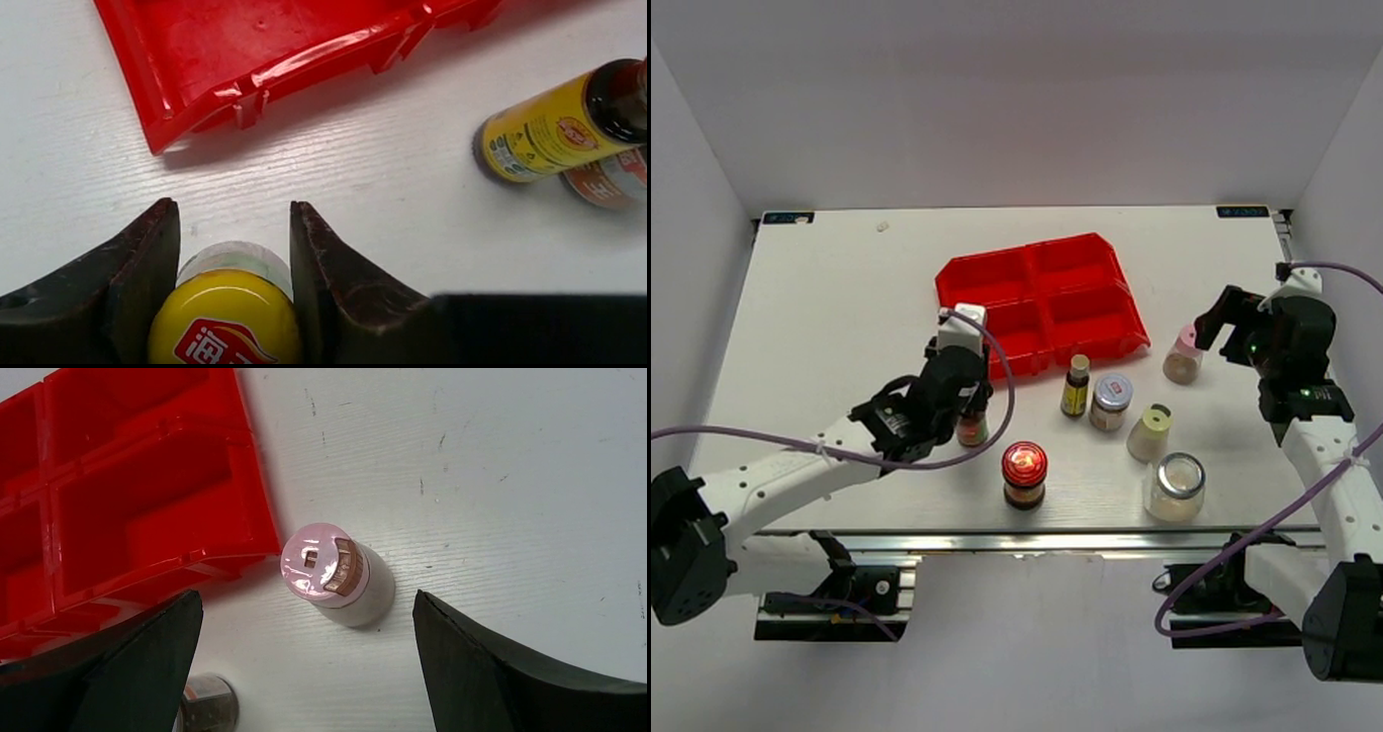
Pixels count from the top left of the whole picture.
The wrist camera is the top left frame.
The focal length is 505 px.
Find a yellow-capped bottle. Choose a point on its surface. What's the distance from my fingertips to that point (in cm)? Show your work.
Where the fingertips would meet: pixel (234, 212), depth ≈ 14.9 cm
Yellow-capped bottle: pixel (225, 356), depth ≈ 9.9 cm
Ahead = object depth - fingertip depth = 9.9 - 14.9 = -5.0 cm
Right of the fingertips ≈ 0.0 cm
Down from the fingertips ≈ 2.3 cm
Straight-line distance = sqrt(ahead^2 + right^2 + down^2) = sqrt((-5.0)^2 + 0.0^2 + 2.3^2) = 5.5 cm
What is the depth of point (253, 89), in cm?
23.1
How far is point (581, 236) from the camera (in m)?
0.295
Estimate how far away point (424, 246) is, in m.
0.293
